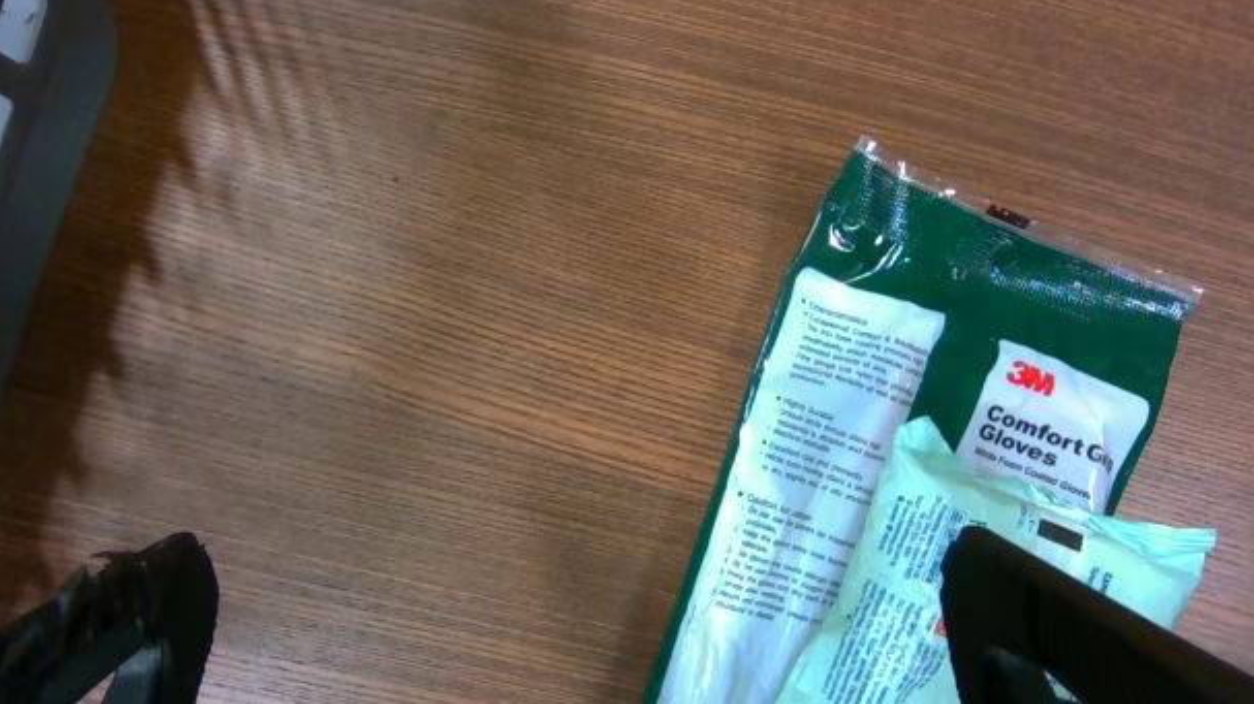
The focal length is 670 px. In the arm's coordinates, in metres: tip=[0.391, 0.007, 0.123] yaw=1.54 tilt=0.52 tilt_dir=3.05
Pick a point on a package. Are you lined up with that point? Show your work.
Package: at (874, 659)
Where the gripper would land: (577, 458)
Offset right in the picture ≈ 0.096 m
Offset up in the picture ≈ -0.062 m
Picture right, in the arm's axes = (cos(yaw), sin(yaw)) = (cos(1.54), sin(1.54)) = (0.031, 1.000)
Picture up, in the arm's axes = (-sin(yaw), cos(yaw)) = (-1.000, 0.031)
Move = offset right · picture right + offset up · picture up = 0.096 · (0.031, 1.000) + (-0.062) · (-1.000, 0.031) = (0.065, 0.094) m
Target = tip + move = (0.391, 0.007) + (0.065, 0.094) = (0.456, 0.101) m
Distance to move = √(0.065² + 0.094²) = 0.114 m
Lined up (within 0.02 m)? 0.114 ≥ 0.02, so no
